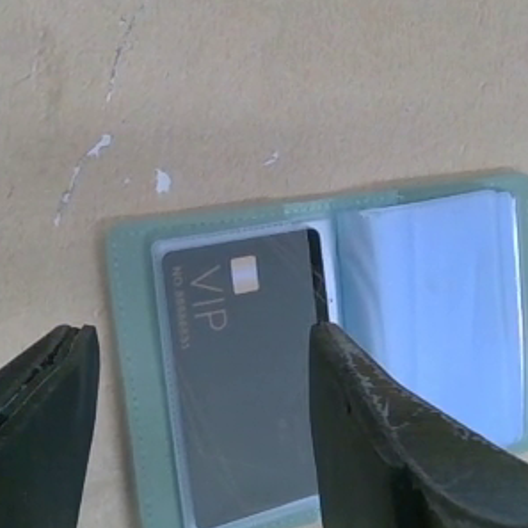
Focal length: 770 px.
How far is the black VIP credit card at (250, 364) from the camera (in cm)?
24.3
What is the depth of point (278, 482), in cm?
24.1
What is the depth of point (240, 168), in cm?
24.2
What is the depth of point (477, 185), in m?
0.27
